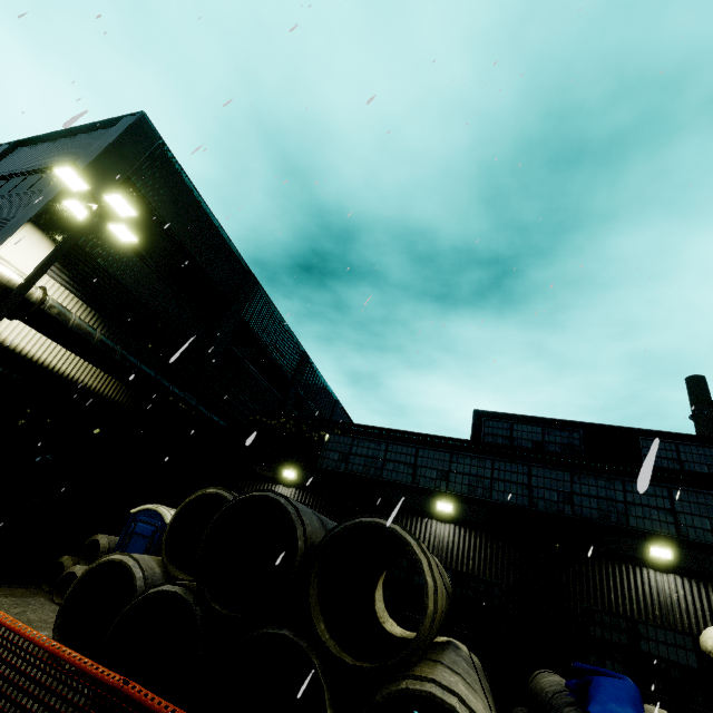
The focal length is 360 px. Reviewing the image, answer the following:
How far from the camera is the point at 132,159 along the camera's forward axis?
12969 millimetres

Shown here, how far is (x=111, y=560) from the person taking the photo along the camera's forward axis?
299 inches

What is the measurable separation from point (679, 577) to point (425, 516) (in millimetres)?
6935

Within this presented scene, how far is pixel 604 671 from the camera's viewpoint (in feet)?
22.7

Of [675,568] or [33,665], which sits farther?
[675,568]

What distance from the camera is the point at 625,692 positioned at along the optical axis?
576 centimetres

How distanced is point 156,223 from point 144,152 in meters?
2.52

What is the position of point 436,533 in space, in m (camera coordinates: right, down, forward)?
(2.64, 5.86, 11.83)

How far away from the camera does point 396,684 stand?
4652mm

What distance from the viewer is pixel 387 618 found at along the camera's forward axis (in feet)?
29.9

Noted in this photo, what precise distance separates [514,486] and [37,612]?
45.6ft

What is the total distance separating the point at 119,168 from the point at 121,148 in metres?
0.72

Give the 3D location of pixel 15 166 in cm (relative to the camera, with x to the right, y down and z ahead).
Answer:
(-1395, -776, 1456)

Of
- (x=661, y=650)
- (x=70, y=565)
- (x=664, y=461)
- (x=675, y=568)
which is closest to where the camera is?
(x=661, y=650)

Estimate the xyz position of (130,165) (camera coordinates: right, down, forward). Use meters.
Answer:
(-8.19, -6.94, 12.95)

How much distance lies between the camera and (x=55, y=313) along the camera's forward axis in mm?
9914

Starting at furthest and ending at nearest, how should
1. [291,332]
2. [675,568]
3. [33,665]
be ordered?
[291,332]
[675,568]
[33,665]

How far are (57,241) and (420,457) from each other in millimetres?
13965

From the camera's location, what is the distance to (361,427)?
1446 centimetres

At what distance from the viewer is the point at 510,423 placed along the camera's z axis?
16.2m

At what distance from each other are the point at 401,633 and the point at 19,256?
14.4 meters

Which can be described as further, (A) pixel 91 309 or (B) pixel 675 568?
(A) pixel 91 309
